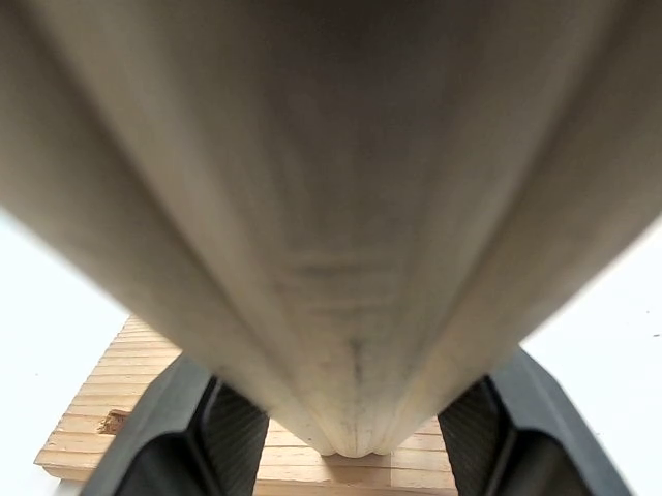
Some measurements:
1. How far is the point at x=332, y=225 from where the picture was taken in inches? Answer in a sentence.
The distance from the camera to the point at x=332, y=225 is 1.4 inches.
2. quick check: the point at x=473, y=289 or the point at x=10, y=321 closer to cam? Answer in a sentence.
Comparing how far the point at x=473, y=289 and the point at x=10, y=321 are from the camera, the nearer is the point at x=473, y=289.
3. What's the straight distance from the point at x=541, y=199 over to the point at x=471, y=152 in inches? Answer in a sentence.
As the crow flies, the point at x=541, y=199 to the point at x=471, y=152 is 0.4 inches.
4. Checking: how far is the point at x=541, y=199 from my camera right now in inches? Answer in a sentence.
The point at x=541, y=199 appears at a camera distance of 1.3 inches.
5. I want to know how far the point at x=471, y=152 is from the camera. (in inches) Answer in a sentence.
From the viewpoint of this photo, the point at x=471, y=152 is 1.2 inches away.
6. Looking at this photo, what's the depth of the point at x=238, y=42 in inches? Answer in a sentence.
The point at x=238, y=42 is at a depth of 1.0 inches.
